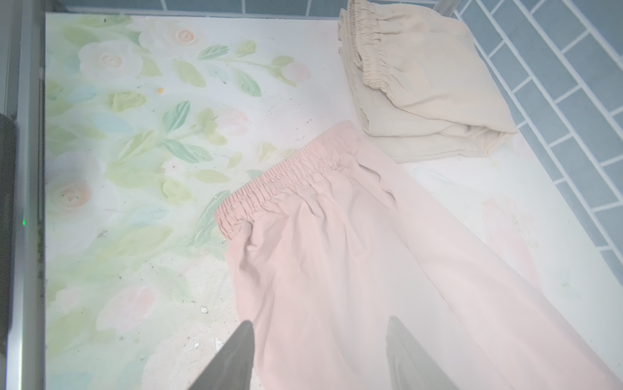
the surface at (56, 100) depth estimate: 23.9 centimeters.
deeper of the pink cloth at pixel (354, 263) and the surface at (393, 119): The surface at (393, 119).
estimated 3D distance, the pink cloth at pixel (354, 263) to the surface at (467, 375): 15.6 centimeters.
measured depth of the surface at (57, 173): 21.6 centimeters.
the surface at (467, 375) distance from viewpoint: 22.0 centimeters.
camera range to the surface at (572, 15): 35.8 centimeters.
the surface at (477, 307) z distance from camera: 22.9 centimeters.
